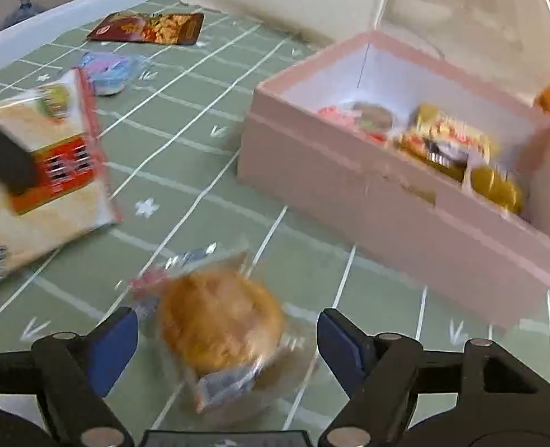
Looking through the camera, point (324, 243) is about 24.4 centimeters away.
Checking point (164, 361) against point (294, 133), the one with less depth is point (164, 361).
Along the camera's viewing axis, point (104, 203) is 20.5 centimeters out.
